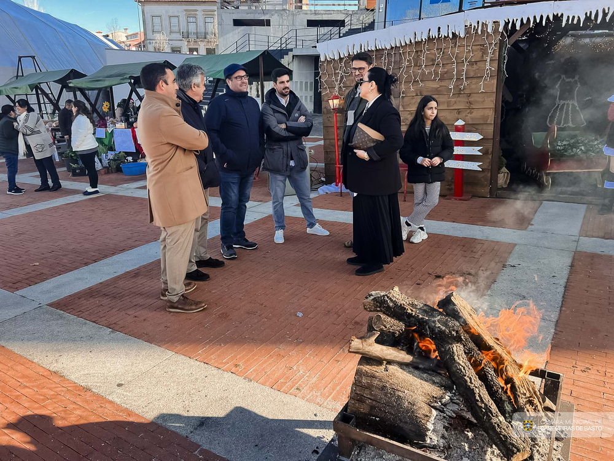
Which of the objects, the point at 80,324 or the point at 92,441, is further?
the point at 80,324

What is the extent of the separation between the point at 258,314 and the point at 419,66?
6.11 m

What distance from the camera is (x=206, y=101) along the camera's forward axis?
23188 mm

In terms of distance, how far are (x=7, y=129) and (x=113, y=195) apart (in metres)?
3.06

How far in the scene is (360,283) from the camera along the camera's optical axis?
462cm

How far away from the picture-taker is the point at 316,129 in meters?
22.8

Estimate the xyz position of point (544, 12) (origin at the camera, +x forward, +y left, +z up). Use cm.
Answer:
(695, -366, 336)

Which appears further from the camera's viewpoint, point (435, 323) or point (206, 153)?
point (206, 153)

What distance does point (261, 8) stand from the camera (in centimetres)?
3919

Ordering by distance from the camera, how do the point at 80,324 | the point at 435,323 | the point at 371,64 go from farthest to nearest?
the point at 371,64 → the point at 80,324 → the point at 435,323

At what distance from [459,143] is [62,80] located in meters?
15.6

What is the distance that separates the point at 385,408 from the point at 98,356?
2.42 metres

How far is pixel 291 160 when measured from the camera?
5711mm

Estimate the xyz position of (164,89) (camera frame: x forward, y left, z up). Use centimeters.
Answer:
(378, 119, 118)

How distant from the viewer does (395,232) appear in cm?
475

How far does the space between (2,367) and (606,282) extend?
528cm

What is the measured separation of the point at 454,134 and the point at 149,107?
227 inches

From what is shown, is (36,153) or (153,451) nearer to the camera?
(153,451)

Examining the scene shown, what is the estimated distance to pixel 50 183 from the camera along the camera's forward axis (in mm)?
11727

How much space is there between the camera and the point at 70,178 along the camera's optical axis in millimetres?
12219

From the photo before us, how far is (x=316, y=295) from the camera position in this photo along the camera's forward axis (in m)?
4.39

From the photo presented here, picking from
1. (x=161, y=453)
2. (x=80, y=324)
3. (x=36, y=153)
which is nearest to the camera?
(x=161, y=453)

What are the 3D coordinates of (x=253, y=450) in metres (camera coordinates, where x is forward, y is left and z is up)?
(2.48, 0.29, -1.21)
